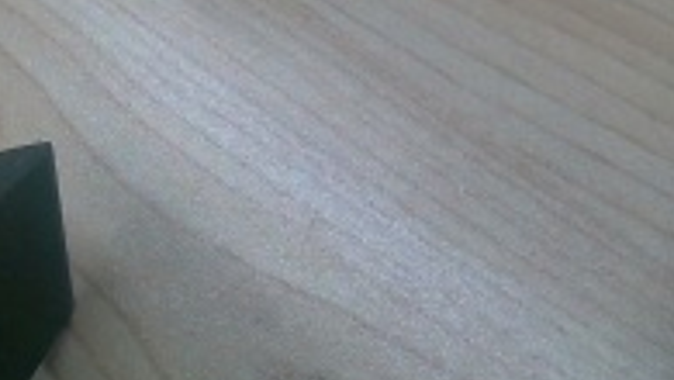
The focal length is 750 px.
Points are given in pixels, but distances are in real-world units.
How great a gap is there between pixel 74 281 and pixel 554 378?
0.056 m

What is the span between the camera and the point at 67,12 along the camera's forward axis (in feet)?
0.348

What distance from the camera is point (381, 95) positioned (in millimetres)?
98

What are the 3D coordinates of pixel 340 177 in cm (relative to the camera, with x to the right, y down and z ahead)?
(0.1, -0.2, 9.4)

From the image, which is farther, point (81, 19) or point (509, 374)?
point (81, 19)

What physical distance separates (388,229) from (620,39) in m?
0.042

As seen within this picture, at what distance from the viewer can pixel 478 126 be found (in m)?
0.096

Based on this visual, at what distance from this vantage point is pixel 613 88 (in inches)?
3.83

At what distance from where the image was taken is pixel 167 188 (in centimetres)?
9.5

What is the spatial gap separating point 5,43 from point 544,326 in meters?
0.081

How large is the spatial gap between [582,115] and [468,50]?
0.68 inches

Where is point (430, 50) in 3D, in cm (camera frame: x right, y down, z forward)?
(1.3, -1.9, 10.1)

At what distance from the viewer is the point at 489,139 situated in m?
0.095

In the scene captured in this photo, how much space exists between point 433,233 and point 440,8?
1.29 inches

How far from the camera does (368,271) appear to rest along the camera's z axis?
90 mm

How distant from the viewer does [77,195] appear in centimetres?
9.6

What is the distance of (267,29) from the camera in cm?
10.3

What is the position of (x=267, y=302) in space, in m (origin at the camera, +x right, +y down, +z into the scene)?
(-0.008, 0.013, 0.089)
